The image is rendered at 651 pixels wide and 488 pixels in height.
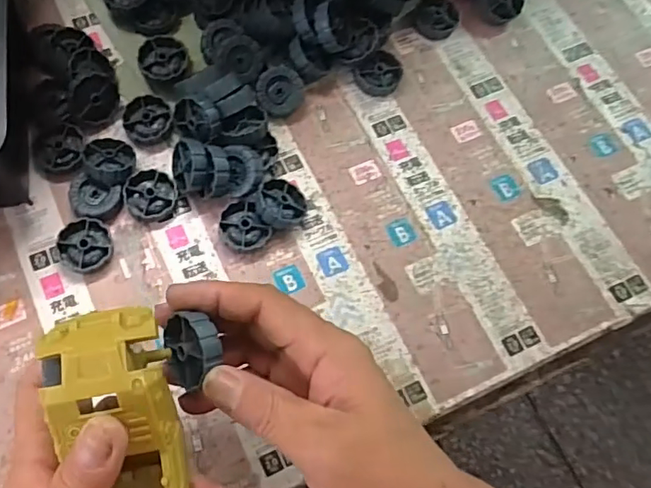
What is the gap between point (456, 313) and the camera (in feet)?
1.35

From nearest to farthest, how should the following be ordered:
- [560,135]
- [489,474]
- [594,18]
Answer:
[560,135] → [594,18] → [489,474]

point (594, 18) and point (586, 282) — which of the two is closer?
point (586, 282)

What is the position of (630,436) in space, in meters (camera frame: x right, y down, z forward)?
(0.528, 0.342, 1.081)

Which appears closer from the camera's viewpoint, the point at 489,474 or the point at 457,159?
the point at 457,159

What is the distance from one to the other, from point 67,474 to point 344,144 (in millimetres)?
317

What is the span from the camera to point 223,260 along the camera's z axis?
15.19 inches

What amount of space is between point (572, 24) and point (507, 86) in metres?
0.09

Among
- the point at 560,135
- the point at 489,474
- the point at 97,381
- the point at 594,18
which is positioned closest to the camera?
the point at 97,381

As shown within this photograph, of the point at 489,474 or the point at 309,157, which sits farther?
the point at 489,474

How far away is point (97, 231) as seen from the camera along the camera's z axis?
36.3cm

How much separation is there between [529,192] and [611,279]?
84 millimetres

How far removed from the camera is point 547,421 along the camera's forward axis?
108.1 cm

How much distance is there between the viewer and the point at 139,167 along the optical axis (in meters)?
0.39

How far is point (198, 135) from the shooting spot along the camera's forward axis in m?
0.39

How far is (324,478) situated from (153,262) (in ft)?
0.68

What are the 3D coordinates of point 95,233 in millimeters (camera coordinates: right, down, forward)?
(-165, -8, 362)

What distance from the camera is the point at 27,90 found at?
1.270 feet

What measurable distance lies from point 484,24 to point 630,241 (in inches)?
8.56

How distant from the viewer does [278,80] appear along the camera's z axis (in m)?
0.42

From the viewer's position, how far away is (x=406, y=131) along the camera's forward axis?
45.5 centimetres

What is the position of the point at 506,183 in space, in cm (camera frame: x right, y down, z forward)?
(13.8, -4.8, 45.6)

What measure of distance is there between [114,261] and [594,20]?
47.3 cm
